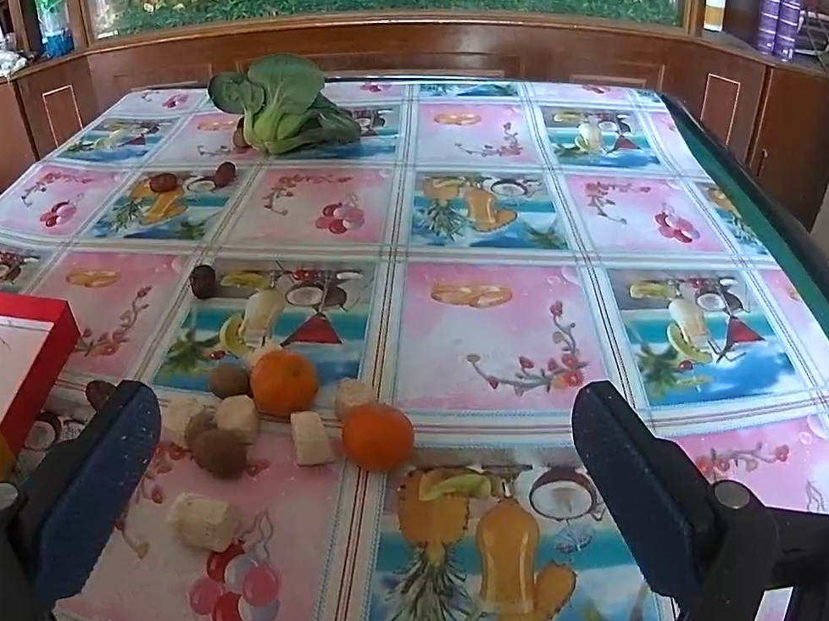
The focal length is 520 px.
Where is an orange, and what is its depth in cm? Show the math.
Pixel: (379, 433)
Edge pixels: (342, 438), (414, 438)
Size in the image = 414 - 342 = 72 px
Real size ~ 3.3 cm
Distance = focal length * real size / size in the image = 520 * 3.3 / 72 = 23.8 cm
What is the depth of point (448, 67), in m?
1.301
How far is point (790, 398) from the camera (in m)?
0.233
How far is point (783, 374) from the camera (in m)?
0.249
